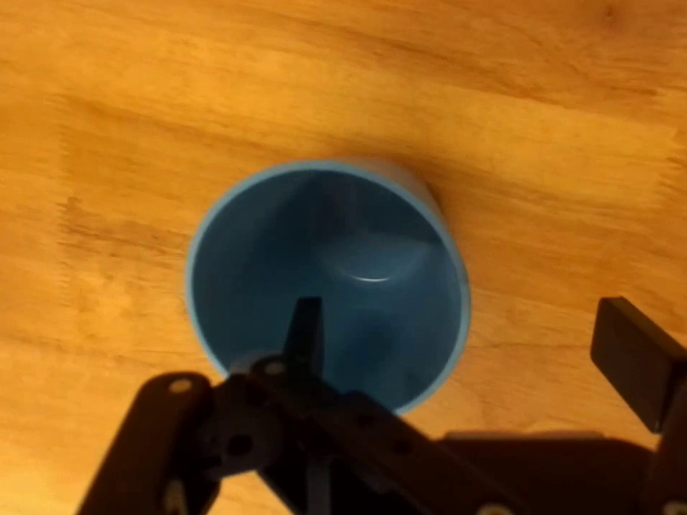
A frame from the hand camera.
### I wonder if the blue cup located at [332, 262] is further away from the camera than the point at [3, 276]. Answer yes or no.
no

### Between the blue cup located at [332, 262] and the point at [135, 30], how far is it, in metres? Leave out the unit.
0.121

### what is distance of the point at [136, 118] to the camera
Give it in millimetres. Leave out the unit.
226

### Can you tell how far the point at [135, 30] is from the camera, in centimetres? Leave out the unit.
21.4

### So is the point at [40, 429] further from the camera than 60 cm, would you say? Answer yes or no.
no

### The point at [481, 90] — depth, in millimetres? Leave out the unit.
193

